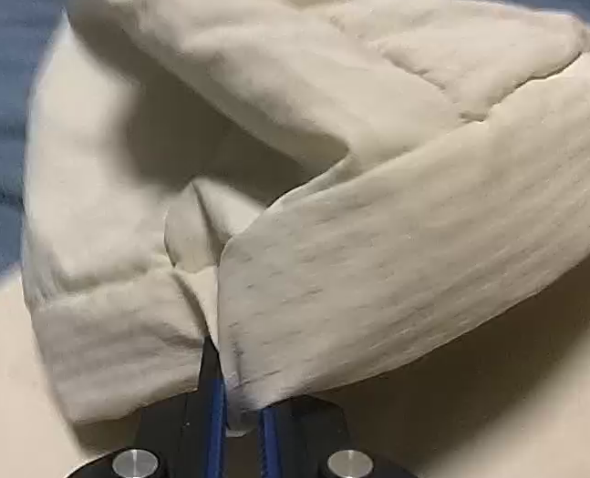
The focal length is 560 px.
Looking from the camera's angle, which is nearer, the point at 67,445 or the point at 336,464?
the point at 336,464

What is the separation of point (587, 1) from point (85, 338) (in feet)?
1.886

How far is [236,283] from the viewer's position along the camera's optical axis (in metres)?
0.116

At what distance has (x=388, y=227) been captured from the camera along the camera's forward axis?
115 mm

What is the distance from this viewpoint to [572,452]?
7.63 inches

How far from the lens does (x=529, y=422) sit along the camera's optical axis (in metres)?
0.202

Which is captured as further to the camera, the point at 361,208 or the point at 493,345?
the point at 493,345

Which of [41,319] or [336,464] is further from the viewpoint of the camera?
[41,319]

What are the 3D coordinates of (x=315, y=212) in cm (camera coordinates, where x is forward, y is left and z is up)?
(11.5, -0.4, 0.5)

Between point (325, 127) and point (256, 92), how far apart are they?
1.8cm

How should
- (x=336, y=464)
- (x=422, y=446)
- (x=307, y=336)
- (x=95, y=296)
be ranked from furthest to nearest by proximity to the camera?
(x=422, y=446), (x=95, y=296), (x=307, y=336), (x=336, y=464)

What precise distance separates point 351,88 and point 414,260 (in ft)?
0.132

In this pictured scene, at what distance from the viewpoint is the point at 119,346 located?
0.136m

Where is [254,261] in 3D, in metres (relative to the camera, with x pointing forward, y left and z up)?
(0.116, 0.008, -0.005)

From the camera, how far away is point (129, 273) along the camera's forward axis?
0.464ft

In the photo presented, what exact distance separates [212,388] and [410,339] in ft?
0.142

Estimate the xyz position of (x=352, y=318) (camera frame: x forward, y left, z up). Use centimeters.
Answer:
(11.4, -1.2, -1.6)

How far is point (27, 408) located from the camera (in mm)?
179

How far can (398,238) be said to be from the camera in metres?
0.115

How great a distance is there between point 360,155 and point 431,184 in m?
0.016

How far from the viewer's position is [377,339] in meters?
0.116

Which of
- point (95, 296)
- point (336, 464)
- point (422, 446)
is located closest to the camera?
point (336, 464)

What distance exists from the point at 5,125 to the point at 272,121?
0.898ft
